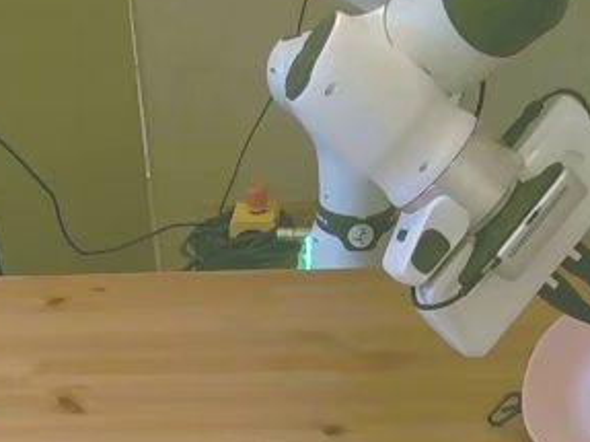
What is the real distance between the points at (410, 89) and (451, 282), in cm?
14.5
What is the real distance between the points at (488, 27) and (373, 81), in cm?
8.4
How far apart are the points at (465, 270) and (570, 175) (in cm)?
10.4
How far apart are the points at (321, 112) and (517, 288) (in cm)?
20.1
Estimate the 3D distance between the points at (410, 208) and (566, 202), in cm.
11.9
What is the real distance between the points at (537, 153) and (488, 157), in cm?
5.1
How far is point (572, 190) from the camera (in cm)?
61.0
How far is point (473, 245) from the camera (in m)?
0.61
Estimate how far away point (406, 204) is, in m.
0.60
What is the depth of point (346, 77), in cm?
56.2
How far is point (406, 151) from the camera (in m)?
0.58
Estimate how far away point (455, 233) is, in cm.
59.1
